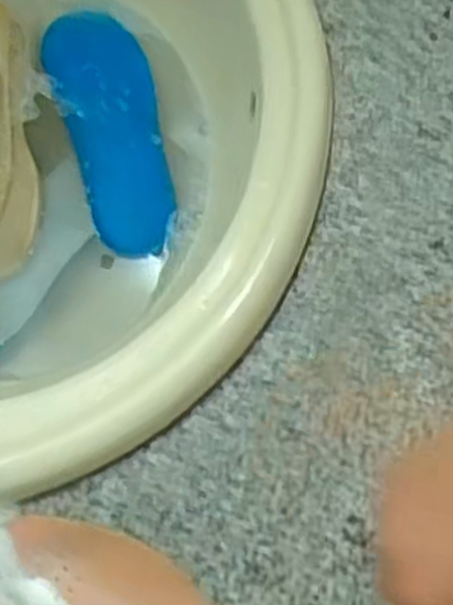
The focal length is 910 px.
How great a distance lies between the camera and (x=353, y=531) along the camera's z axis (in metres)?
0.48

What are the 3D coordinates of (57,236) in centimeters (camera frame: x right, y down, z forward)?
(-12.0, -4.7, 63.7)

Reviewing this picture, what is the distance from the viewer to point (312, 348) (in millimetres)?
519

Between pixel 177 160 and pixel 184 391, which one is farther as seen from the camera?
pixel 177 160

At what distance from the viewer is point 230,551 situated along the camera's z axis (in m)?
0.48

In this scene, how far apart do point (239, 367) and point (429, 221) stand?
0.475ft

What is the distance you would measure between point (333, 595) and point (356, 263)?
18.0 cm

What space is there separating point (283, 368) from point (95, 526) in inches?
5.17

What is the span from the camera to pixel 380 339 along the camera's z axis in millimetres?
520

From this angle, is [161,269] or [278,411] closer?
[278,411]

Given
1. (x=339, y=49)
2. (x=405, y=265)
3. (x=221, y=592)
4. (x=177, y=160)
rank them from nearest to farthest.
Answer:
(x=221, y=592) → (x=405, y=265) → (x=339, y=49) → (x=177, y=160)

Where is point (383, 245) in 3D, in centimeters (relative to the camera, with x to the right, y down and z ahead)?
(9.2, -3.4, 54.1)

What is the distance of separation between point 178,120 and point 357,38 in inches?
6.03

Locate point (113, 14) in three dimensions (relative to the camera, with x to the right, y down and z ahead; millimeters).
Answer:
(-90, -229, 702)

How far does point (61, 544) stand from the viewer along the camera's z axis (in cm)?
46.6

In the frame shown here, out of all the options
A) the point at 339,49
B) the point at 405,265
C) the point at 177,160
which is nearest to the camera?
the point at 405,265

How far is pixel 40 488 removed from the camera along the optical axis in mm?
481

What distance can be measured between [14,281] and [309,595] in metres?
0.29

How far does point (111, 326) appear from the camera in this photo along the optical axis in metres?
0.61

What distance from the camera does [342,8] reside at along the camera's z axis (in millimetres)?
603

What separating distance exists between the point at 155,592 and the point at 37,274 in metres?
0.25

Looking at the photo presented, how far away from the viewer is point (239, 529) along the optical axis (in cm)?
48.1

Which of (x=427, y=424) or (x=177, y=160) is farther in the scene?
(x=177, y=160)
